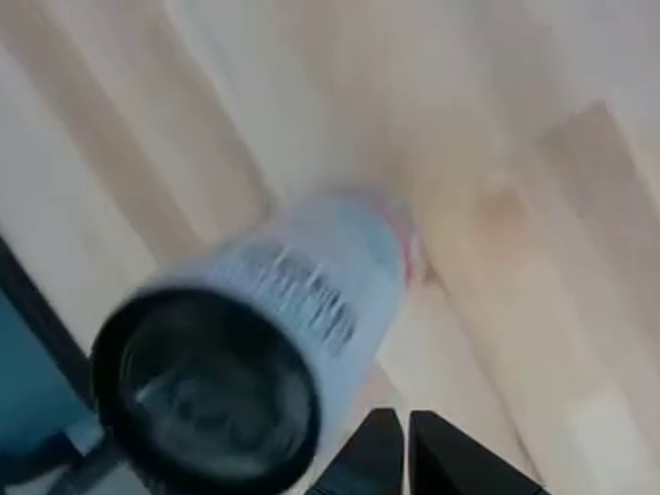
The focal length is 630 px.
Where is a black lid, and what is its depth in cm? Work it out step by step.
Position in the image: (203, 378)
Edge pixels: (119, 309), (292, 482)
Span in the image = sqrt((292 - 119)**2 + (482 - 309)**2) = 245 px
True span ~ 5.4 cm
Distance from the camera = focal length * true span / span in the image = 630 * 5.4 / 245 = 13.9 cm
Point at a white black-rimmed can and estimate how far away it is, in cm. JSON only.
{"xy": [233, 351], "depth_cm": 13.5}
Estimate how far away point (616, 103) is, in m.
0.234
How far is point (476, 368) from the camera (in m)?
0.285
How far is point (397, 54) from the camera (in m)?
0.247
